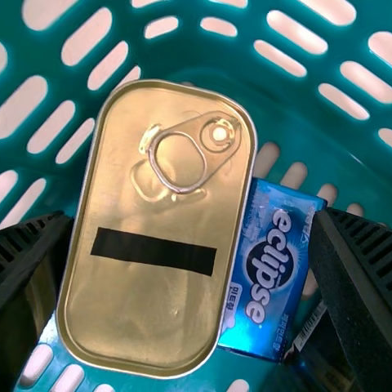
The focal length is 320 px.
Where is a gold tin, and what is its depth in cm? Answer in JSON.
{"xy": [150, 302], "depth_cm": 11.1}
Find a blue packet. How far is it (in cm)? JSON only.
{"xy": [270, 269], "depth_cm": 14.0}
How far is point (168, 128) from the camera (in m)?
0.11
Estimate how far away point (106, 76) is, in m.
0.12
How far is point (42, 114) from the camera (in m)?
0.10
